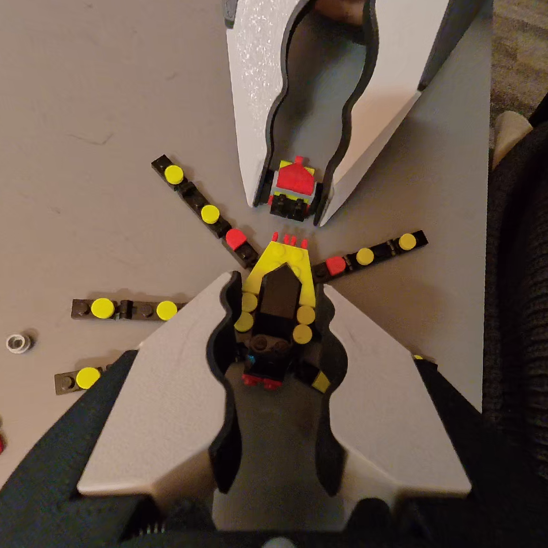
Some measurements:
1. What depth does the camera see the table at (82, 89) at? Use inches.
7.4
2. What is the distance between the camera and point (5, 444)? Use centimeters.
13.0
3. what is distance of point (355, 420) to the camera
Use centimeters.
7.2
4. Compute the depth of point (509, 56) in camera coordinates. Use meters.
1.358
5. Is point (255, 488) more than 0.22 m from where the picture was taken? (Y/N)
N
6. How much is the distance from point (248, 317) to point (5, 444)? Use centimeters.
10.3
